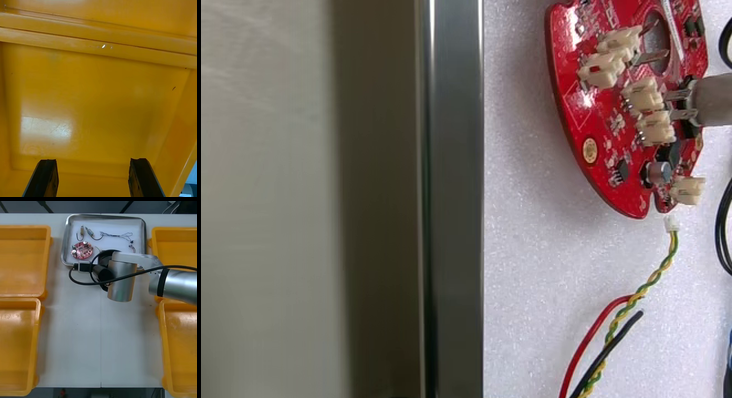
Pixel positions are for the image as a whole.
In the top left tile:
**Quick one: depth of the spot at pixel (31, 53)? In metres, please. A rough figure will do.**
The depth is 0.24 metres.

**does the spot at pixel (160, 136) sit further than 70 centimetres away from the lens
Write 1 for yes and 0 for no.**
0

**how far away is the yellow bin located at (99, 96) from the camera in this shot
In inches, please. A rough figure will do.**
11 inches or so.

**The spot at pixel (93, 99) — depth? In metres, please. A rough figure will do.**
Estimated at 0.28 metres.

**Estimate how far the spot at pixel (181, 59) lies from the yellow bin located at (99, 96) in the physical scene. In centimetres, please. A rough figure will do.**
It comes to 14 centimetres.

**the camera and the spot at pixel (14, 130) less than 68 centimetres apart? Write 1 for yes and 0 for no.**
1

